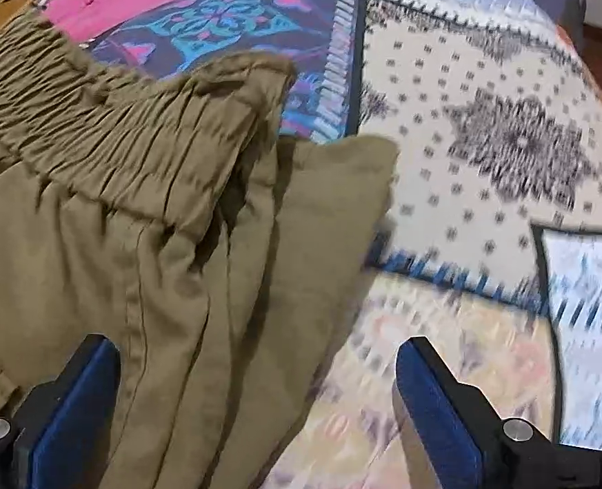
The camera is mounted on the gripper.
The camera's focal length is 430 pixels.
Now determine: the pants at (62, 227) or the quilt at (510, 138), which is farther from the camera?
The quilt.
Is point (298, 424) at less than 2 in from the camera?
No.
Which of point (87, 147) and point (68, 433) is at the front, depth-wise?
Point (68, 433).
